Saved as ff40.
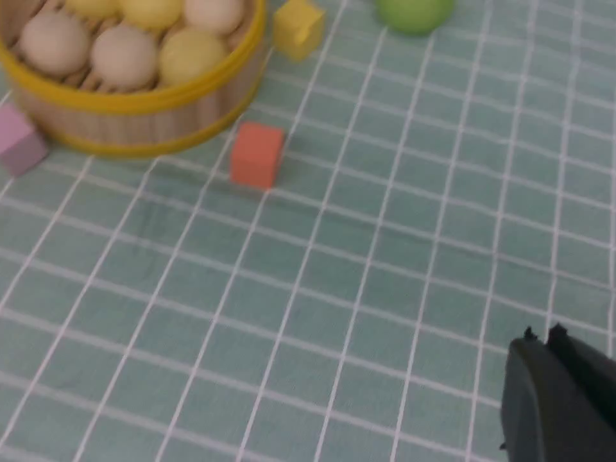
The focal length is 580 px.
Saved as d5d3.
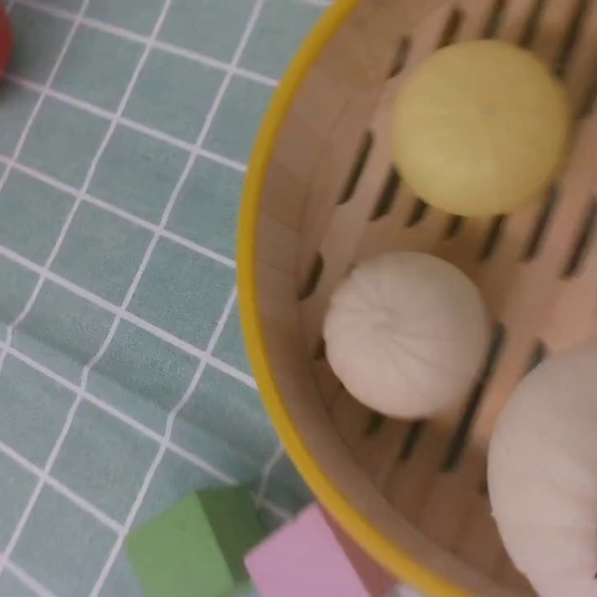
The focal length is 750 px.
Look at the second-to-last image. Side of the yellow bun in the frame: left.
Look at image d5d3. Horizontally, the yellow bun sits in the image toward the right.
